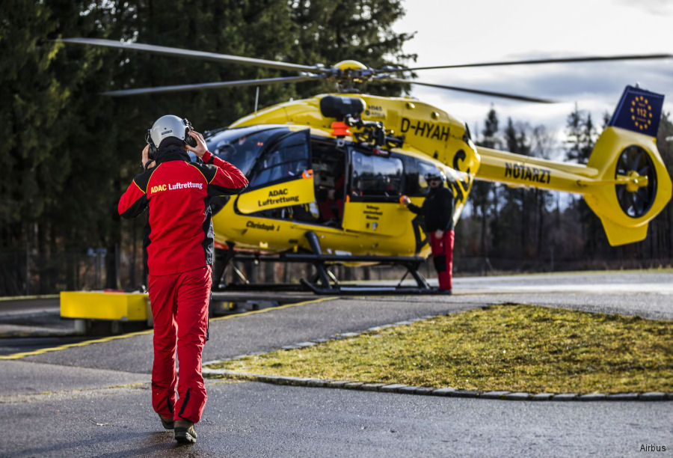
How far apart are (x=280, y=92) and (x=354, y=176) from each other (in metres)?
17.7

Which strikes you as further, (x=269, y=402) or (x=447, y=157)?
(x=447, y=157)

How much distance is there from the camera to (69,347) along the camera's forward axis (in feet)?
35.7

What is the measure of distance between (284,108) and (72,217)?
15.4 m

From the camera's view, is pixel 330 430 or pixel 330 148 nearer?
pixel 330 430

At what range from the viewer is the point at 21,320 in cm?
1534

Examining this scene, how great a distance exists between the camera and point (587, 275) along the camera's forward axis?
84.0 ft

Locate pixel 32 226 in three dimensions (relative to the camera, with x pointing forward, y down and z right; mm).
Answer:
(31266, -107, -12454)

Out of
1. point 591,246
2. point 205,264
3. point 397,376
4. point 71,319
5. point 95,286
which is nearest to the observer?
point 205,264

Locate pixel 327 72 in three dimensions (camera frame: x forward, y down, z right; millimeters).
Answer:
(14648, -3007, -165)

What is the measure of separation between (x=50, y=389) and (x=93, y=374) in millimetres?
1099

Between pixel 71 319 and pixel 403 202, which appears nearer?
pixel 71 319

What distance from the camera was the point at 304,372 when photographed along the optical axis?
28.7 ft

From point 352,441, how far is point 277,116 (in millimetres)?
10725

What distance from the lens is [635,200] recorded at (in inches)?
824

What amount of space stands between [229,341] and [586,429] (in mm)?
5989

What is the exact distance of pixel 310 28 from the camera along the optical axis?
3781 cm

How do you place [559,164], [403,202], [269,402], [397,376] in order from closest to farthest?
1. [269,402]
2. [397,376]
3. [403,202]
4. [559,164]

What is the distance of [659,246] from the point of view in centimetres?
7431

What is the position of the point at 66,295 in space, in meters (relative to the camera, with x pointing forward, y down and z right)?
(13.12, 1.14, -4.65)

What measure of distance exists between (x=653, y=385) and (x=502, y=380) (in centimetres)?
149

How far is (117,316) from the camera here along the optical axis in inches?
502

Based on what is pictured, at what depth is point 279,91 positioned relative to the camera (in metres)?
32.0
